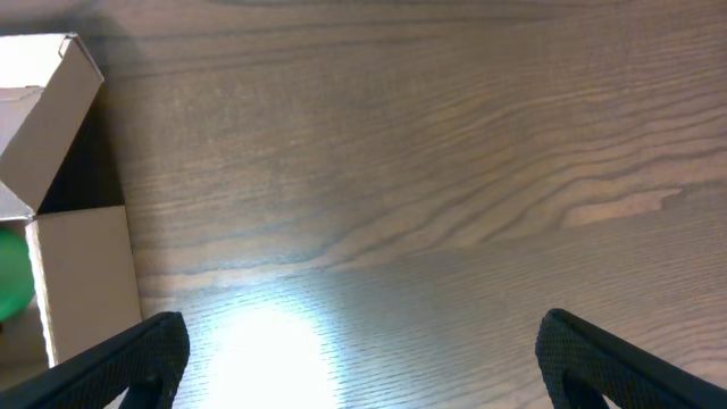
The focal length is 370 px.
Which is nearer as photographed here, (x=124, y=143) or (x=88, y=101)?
(x=88, y=101)

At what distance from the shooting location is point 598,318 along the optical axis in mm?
360

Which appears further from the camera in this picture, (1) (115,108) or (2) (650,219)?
(2) (650,219)

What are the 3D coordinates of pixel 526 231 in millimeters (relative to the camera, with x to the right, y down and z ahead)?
(158, 27, 348)

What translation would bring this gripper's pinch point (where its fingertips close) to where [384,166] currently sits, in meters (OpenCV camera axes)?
(0.022, -0.068, 0.240)

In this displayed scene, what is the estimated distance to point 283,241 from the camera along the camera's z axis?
0.334 metres

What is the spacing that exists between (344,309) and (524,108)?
25.0cm

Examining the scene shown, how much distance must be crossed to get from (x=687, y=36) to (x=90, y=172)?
0.559 meters

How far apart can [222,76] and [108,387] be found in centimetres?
29.8

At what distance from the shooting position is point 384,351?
1.143 ft

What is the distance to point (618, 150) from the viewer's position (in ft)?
1.142

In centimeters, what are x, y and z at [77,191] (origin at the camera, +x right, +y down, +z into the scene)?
(-24.7, -1.0, 31.9)

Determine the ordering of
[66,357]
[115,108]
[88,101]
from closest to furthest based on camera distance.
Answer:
[66,357], [88,101], [115,108]

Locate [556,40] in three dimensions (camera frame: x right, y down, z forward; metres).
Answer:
(0.180, -0.149, 0.336)

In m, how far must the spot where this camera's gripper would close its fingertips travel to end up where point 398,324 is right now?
0.267

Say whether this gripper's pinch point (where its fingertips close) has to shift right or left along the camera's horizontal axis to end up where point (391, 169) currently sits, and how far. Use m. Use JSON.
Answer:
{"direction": "right", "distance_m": 0.028}

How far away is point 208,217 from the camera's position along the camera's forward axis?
0.328 m

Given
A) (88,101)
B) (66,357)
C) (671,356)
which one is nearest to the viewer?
(66,357)

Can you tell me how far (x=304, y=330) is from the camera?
1.121 ft

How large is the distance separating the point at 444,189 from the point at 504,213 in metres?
0.062

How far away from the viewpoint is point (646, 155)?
1.150ft

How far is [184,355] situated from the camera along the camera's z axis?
0.094 meters

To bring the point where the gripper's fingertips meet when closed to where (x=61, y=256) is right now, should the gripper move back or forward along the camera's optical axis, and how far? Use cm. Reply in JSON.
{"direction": "forward", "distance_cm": 14.9}

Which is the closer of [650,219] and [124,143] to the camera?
[124,143]

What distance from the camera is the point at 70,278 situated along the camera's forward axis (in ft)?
0.822

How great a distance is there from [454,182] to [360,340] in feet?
0.564

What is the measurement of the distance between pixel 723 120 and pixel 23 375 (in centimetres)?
69.2
